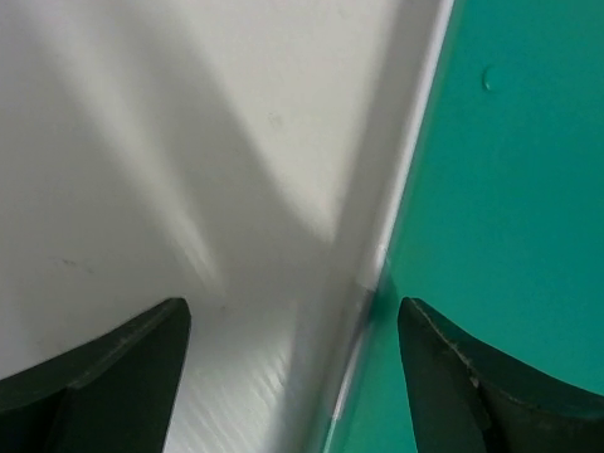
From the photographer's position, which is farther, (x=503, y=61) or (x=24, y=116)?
(x=503, y=61)

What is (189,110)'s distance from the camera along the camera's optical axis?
0.490 ft

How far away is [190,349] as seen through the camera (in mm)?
155

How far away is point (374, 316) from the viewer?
156mm

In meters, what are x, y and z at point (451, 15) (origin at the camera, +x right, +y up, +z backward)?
(0.048, 0.067, -0.160)

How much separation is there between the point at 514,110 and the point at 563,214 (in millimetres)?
42

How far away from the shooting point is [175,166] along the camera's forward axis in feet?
0.489

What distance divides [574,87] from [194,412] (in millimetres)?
171

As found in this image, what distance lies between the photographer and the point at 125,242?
14.6 cm

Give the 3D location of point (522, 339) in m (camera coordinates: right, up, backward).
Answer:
(0.080, -0.041, -0.175)

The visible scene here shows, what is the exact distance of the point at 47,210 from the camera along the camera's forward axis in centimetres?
13.9

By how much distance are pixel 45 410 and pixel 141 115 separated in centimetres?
9.6

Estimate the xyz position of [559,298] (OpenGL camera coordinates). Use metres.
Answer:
(0.094, -0.027, -0.177)

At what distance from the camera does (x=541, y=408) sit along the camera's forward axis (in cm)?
6.3

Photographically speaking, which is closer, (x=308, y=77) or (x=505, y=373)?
(x=505, y=373)

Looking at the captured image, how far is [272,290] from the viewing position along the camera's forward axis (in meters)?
0.162

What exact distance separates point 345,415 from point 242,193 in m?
0.079

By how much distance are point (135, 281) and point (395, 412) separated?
9.3 centimetres

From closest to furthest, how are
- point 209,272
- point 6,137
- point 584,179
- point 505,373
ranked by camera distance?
point 505,373, point 6,137, point 209,272, point 584,179

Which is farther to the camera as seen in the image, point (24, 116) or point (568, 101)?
point (568, 101)

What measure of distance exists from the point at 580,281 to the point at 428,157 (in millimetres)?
78

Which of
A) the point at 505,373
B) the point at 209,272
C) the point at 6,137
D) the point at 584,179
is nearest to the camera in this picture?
the point at 505,373

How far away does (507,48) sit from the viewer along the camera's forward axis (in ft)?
0.539
